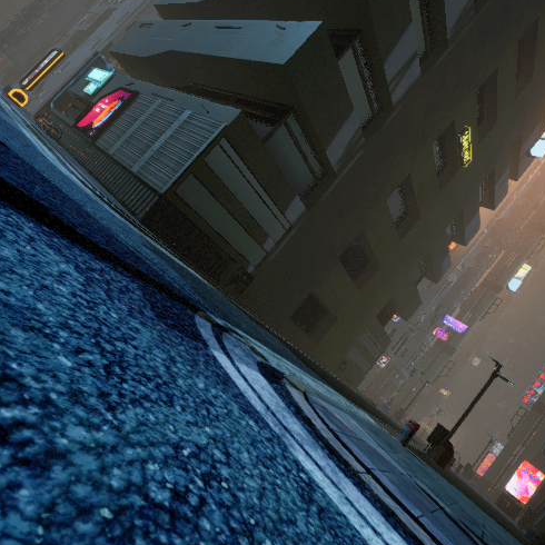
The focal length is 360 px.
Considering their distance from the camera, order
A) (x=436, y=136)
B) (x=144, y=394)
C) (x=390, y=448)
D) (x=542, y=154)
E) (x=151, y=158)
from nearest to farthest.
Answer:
(x=144, y=394) < (x=390, y=448) < (x=151, y=158) < (x=436, y=136) < (x=542, y=154)

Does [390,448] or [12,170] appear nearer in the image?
[12,170]

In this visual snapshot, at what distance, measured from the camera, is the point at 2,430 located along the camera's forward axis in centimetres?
69

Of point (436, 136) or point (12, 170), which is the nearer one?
point (12, 170)

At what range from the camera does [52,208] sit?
279 centimetres

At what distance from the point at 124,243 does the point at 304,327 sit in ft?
40.1

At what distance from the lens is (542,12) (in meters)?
14.6

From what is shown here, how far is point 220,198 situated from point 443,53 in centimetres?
943

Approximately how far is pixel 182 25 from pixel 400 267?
13.6m

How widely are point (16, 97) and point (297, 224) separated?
1574cm

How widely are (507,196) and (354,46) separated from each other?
30307mm

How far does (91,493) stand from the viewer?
0.71 metres

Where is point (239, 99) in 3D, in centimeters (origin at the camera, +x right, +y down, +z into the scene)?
(-103, -552, 1137)

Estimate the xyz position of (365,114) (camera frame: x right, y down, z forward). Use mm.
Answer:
(3073, -5217, 11589)

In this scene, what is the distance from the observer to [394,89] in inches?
440

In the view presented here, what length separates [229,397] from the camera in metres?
1.87

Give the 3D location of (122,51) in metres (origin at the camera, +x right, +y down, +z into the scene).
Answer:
(-6.23, -9.24, 15.06)

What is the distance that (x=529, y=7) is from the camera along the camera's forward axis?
1385cm

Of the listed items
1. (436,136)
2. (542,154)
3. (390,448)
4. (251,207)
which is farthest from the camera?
(542,154)

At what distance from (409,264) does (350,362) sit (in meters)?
5.94

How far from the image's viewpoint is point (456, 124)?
47.3 ft

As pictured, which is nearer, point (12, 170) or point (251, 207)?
point (12, 170)

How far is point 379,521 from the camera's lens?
1.89 m
